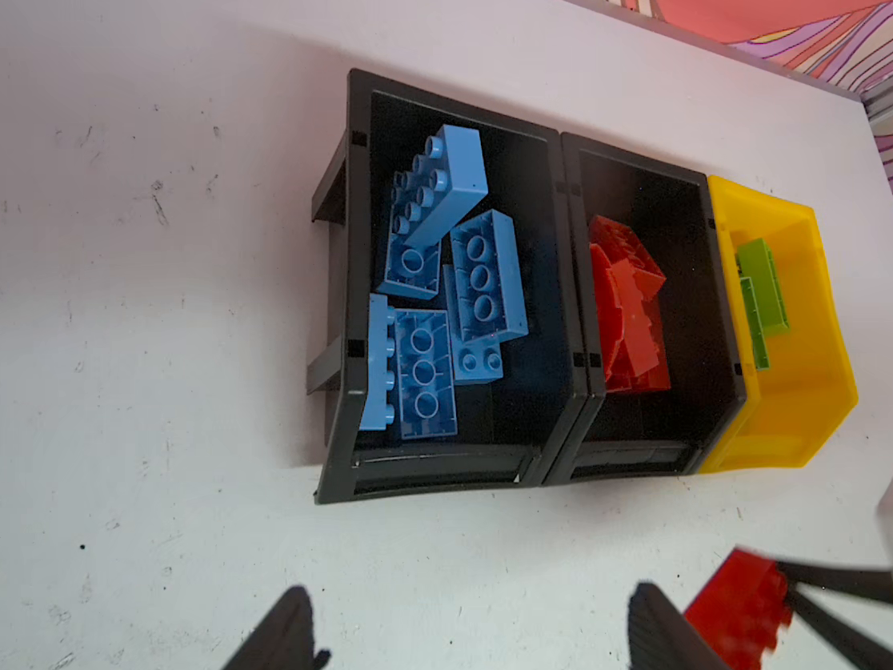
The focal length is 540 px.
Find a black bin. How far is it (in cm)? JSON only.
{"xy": [518, 413], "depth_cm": 29.4}
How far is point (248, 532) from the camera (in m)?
0.250
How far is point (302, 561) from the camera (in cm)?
25.7
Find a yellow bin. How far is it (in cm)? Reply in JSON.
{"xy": [801, 396], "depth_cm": 41.1}
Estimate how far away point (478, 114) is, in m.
0.276
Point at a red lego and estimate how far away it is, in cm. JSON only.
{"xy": [737, 613], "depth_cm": 25.3}
